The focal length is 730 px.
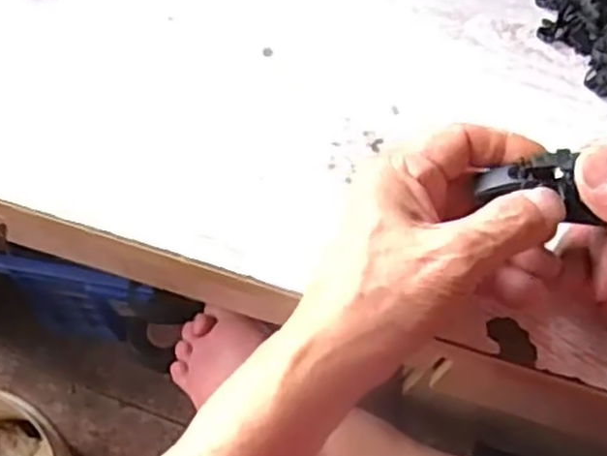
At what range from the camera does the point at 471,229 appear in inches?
11.92

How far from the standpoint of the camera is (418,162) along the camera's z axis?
0.32 m

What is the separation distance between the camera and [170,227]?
1.276ft

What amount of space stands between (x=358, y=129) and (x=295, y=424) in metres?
0.18

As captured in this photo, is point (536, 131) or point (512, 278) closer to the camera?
point (512, 278)

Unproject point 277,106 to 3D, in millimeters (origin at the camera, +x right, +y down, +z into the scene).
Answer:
(-16, -71, 421)

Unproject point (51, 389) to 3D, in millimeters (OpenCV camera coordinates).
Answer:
(-392, 252, 1103)

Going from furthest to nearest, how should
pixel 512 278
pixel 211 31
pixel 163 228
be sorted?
pixel 211 31 → pixel 163 228 → pixel 512 278

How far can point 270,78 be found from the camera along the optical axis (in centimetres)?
42.8

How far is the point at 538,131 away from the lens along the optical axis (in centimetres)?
41.4

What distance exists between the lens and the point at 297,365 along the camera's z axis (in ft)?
0.97

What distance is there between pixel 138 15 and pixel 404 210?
0.23m

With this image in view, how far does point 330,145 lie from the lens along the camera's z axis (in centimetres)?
41.1

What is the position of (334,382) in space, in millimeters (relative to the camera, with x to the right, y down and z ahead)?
(12, 63, 302)

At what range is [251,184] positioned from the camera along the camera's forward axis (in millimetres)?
400

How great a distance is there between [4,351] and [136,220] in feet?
2.76

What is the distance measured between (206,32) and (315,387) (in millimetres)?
240

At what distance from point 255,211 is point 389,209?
0.337 feet

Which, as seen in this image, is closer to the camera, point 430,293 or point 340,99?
point 430,293

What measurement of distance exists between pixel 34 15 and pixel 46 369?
2.582 feet

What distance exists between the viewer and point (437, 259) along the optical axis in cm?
29.6

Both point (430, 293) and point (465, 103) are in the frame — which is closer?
point (430, 293)

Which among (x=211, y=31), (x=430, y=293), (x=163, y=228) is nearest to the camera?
(x=430, y=293)
